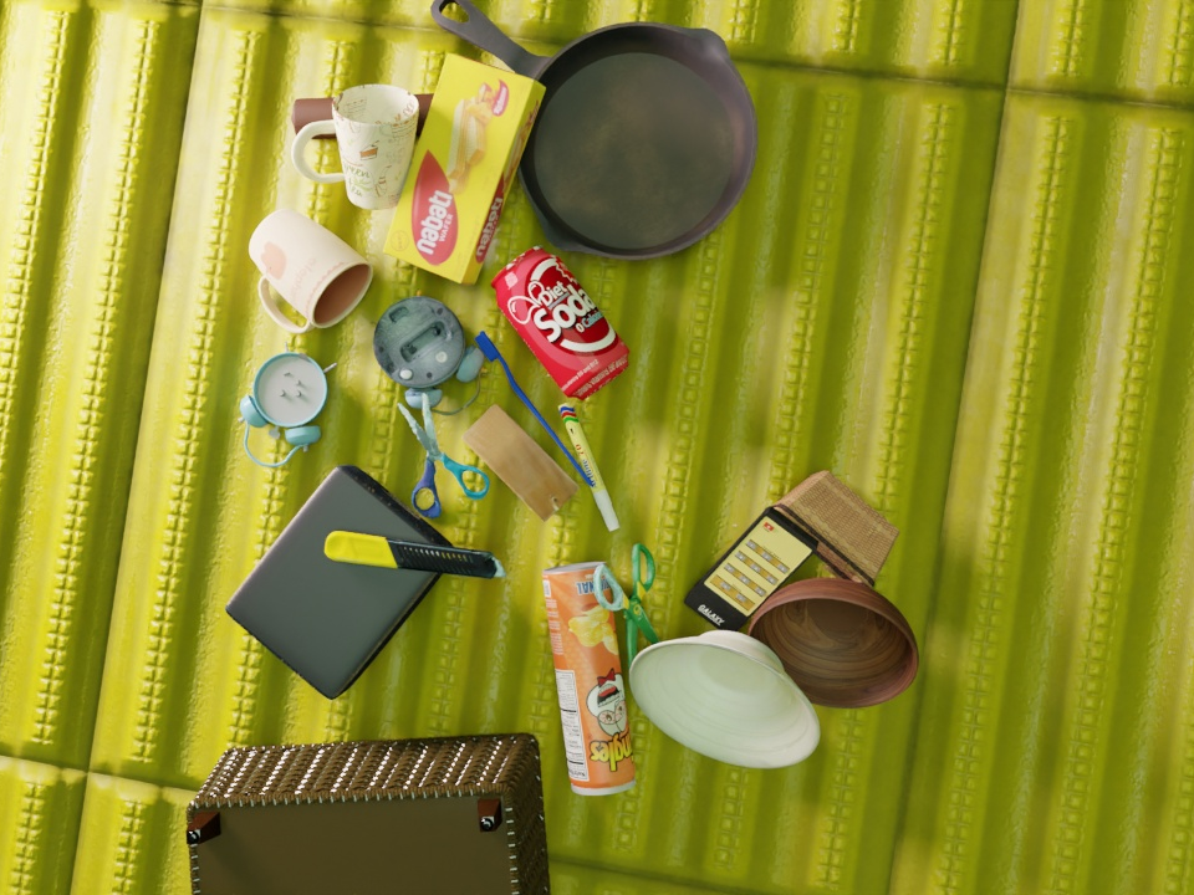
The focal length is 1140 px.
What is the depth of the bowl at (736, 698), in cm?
105.5
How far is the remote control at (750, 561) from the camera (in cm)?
106.7
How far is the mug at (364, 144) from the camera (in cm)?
109.7
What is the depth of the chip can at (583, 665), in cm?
108.9
